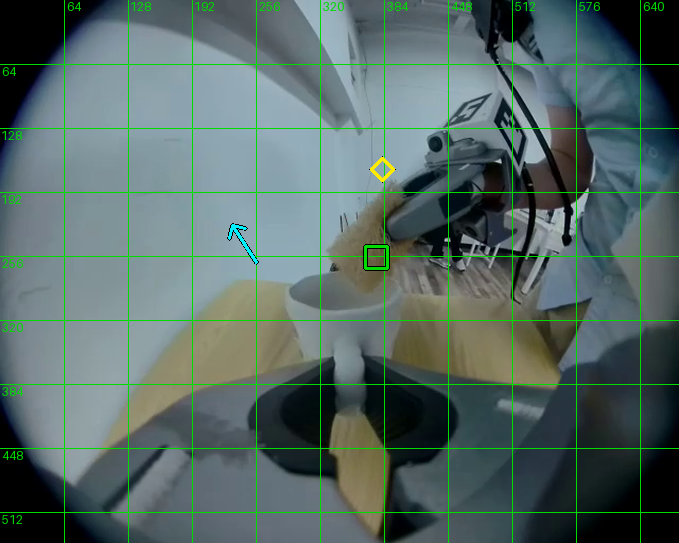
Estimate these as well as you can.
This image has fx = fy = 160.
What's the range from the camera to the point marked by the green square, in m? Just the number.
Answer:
0.125
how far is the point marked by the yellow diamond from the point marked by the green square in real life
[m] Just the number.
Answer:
1.935
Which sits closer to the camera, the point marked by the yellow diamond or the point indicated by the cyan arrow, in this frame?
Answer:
point indicated by the cyan arrow
